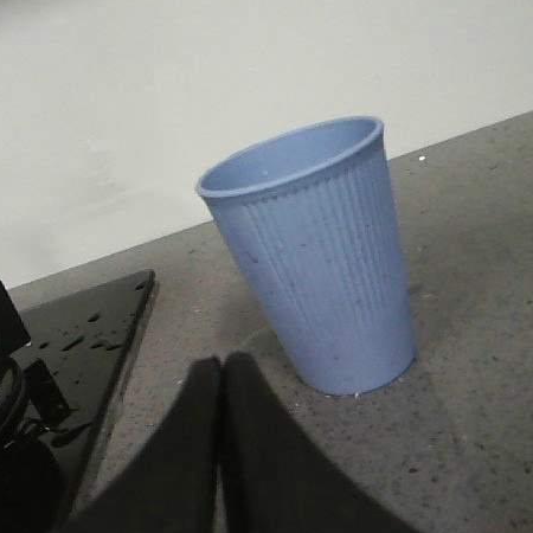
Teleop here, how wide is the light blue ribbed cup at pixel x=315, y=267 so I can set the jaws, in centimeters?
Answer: 7 cm, roughly.
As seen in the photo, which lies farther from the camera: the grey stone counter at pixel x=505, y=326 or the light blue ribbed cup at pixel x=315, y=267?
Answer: The grey stone counter.
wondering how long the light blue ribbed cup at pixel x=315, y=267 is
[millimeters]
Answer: I'd say 125 mm.
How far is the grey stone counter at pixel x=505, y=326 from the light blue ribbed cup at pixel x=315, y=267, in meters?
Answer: It's about 0.10 m.
